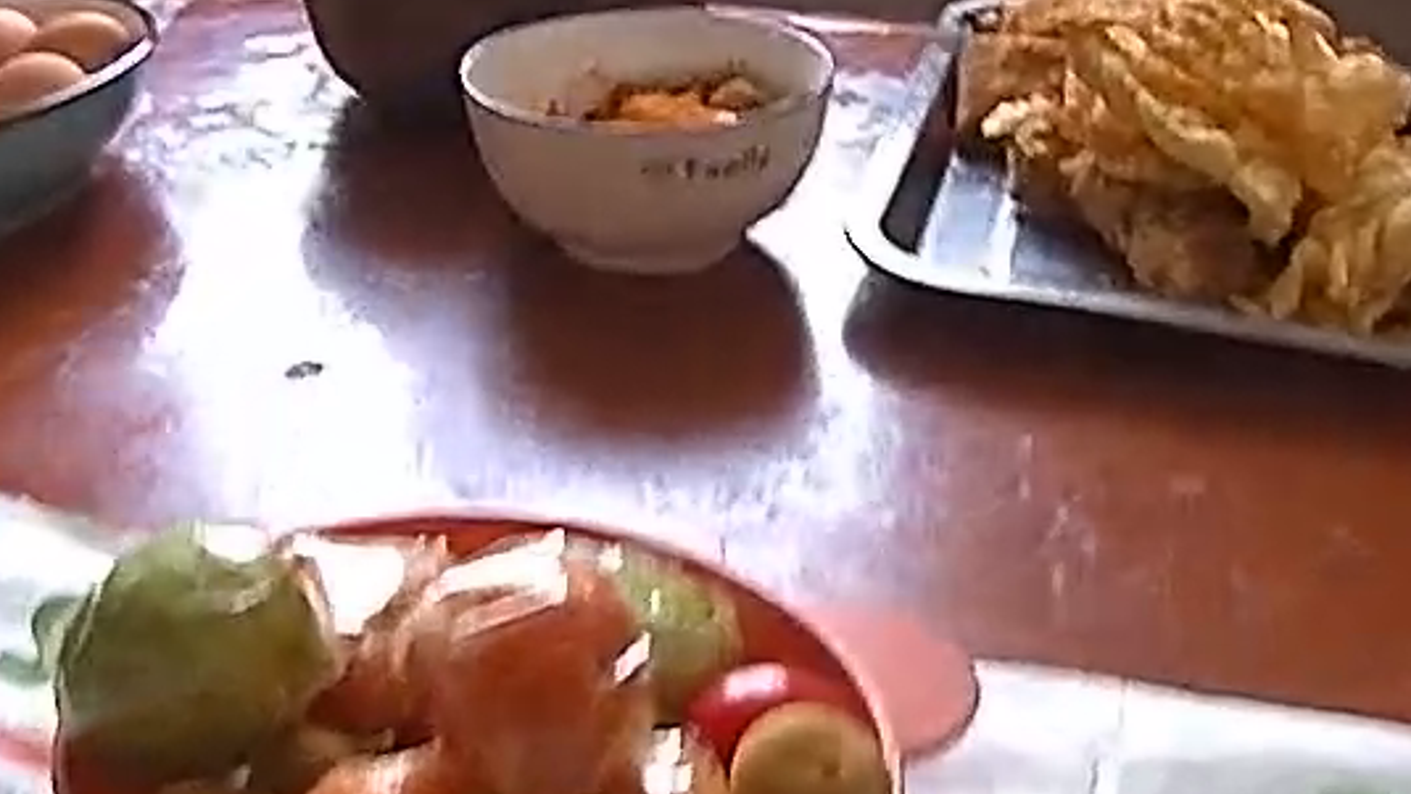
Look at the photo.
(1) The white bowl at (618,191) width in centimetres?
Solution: 10.0cm.
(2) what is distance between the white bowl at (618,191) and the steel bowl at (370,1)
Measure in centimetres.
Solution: 16.0cm.
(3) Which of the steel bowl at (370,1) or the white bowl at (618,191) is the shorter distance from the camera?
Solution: The white bowl.
